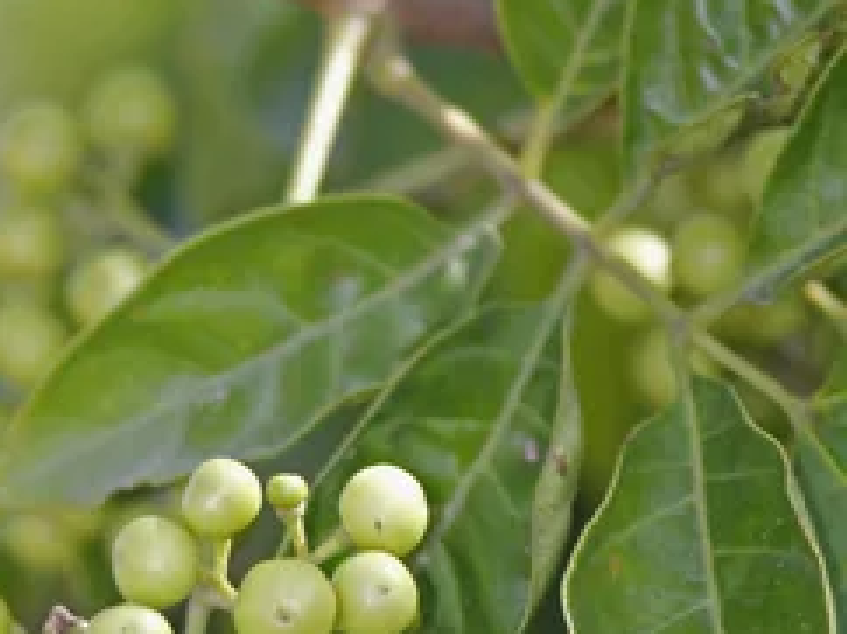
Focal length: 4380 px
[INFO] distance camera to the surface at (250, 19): 527 millimetres
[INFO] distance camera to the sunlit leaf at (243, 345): 396 millimetres
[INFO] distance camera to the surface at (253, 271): 398 millimetres
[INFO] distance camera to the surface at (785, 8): 389 millimetres
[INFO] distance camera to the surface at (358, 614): 371 millimetres
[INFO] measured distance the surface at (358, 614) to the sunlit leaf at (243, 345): 36 millimetres
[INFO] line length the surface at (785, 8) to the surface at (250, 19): 145 millimetres
